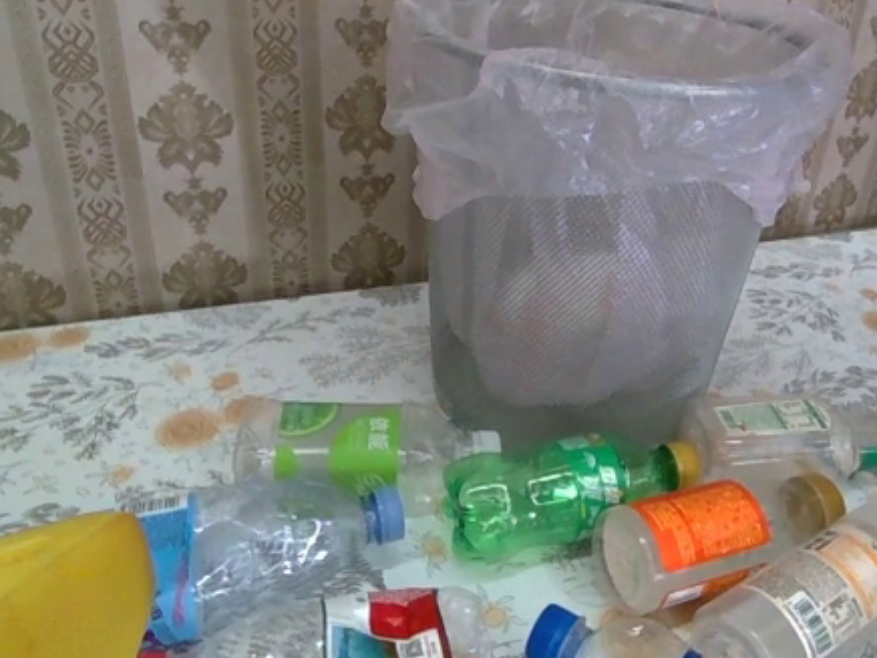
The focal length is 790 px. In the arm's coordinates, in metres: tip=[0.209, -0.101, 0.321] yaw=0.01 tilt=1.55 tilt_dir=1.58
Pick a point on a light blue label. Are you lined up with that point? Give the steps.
Light blue label: pixel (165, 518)
Where the gripper would land if lowered vertically: below the image
Error right in the image ≈ -0.177 m
Error up in the image ≈ 0.241 m
Image right, in the arm's axes = (cos(yaw), sin(yaw)) = (cos(0.01), sin(0.01)) = (1.000, 0.010)
Image up, in the arm's axes = (-sin(yaw), cos(yaw)) = (-0.010, 1.000)
Move = error right * image right + error up * image up = -0.177 * (1.000, 0.010) + 0.241 * (-0.010, 1.000) = (-0.179, 0.239) m
New position = tip + move = (0.209, -0.101) + (-0.179, 0.239) = (0.030, 0.138) m
Length of the move = sqrt((-0.179)^2 + 0.239^2) = 0.299 m
Lined up (within 0.02 m)? 0.299 >= 0.02, so no
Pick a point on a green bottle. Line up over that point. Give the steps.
Green bottle: pixel (546, 498)
Where the gripper would land if lowered vertically: below the image
Error right in the image ≈ 0.030 m
Error up in the image ≈ 0.272 m
Image right, in the arm's axes = (cos(yaw), sin(yaw)) = (cos(0.01), sin(0.01)) = (1.000, 0.010)
Image up, in the arm's axes = (-sin(yaw), cos(yaw)) = (-0.010, 1.000)
Move = error right * image right + error up * image up = 0.030 * (1.000, 0.010) + 0.272 * (-0.010, 1.000) = (0.027, 0.272) m
New position = tip + move = (0.209, -0.101) + (0.027, 0.272) = (0.236, 0.171) m
Length of the move = sqrt(0.027^2 + 0.272^2) = 0.273 m
Already lined up (within 0.02 m)? 0.273 >= 0.02, so no
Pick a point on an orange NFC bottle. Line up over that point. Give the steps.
Orange NFC bottle: pixel (670, 548)
Where the gripper would land if lowered vertically: below the image
Error right in the image ≈ 0.093 m
Error up in the image ≈ 0.230 m
Image right, in the arm's axes = (cos(yaw), sin(yaw)) = (cos(0.01), sin(0.01)) = (1.000, 0.010)
Image up, in the arm's axes = (-sin(yaw), cos(yaw)) = (-0.010, 1.000)
Move = error right * image right + error up * image up = 0.093 * (1.000, 0.010) + 0.230 * (-0.010, 1.000) = (0.091, 0.231) m
New position = tip + move = (0.209, -0.101) + (0.091, 0.231) = (0.300, 0.130) m
Length of the move = sqrt(0.091^2 + 0.231^2) = 0.248 m
Already lined up (within 0.02 m)? 0.248 >= 0.02, so no
